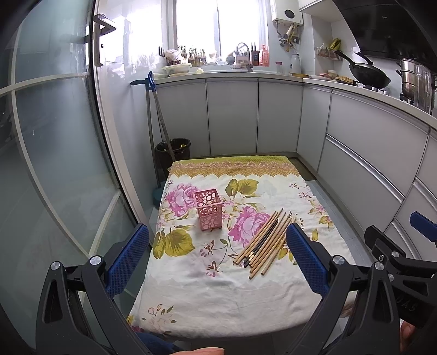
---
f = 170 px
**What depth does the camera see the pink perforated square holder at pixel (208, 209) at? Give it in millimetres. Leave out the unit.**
465

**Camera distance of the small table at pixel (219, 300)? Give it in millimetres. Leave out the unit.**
312

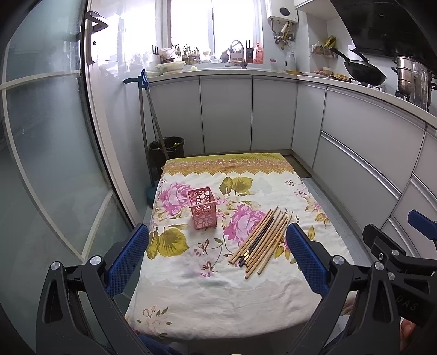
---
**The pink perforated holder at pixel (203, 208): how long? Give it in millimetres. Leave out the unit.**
122

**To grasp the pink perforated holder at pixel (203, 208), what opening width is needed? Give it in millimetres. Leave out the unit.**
69

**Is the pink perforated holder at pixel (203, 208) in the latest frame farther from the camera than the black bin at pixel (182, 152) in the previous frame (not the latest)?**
no

